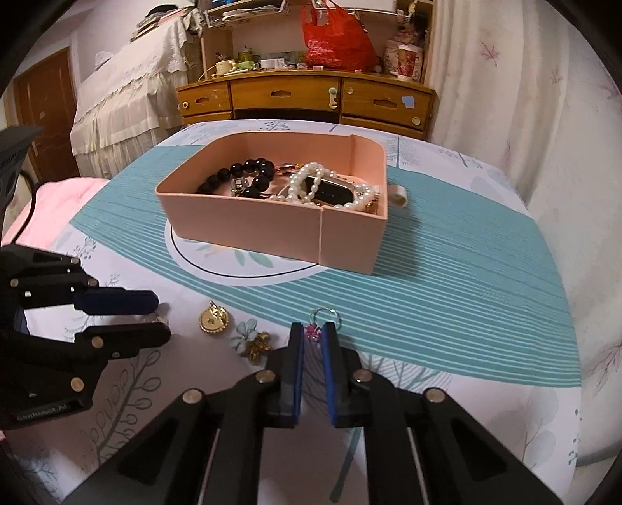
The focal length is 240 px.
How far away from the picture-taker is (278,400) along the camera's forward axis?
0.071 m

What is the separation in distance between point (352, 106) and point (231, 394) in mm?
960

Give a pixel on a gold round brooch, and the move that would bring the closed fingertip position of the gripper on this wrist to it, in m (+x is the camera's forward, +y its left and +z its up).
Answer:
(212, 319), offset (0.001, 0.061, 0.006)

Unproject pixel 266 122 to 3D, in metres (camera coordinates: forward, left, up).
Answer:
(0.376, 0.085, 0.269)

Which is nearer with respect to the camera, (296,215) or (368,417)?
(368,417)

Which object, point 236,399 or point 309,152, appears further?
point 309,152

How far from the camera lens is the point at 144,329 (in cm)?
10.6

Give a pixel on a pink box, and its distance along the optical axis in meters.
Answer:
(271, 229), 0.149 meters

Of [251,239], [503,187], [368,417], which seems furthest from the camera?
[503,187]

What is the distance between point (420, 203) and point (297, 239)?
0.141 metres

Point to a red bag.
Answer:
(334, 37)

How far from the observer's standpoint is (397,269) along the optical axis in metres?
0.161

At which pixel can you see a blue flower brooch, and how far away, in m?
(248,336), 0.124 m

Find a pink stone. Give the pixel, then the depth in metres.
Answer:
[313,330], 0.131 metres

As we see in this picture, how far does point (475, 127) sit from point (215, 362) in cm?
66.1

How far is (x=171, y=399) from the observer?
0.333 ft

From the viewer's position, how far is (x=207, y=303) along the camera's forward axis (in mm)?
143

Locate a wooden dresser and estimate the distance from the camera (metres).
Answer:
(306,99), 0.767 metres

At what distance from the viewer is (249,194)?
187 mm

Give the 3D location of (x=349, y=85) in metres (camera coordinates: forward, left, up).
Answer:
(0.681, -0.137, 0.674)

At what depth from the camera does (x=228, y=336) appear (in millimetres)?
129

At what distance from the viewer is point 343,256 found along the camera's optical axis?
5.89 inches

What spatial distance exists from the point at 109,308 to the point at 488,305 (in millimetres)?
260
